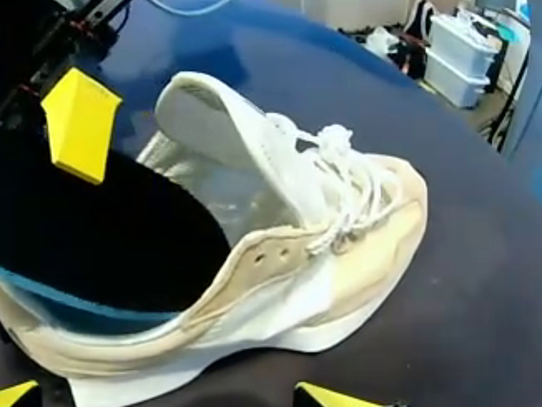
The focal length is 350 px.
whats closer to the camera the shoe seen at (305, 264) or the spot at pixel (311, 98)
Pretty sure it's the shoe seen at (305, 264).
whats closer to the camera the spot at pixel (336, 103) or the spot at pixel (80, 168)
Pretty sure it's the spot at pixel (80, 168).
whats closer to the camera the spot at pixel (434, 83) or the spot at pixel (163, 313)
Pretty sure it's the spot at pixel (163, 313).
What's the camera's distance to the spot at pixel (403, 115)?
It's 16.1 inches away.
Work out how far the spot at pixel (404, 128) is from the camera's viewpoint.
15.4 inches from the camera.
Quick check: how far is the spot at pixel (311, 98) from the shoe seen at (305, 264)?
Best guess: 11.5 inches.
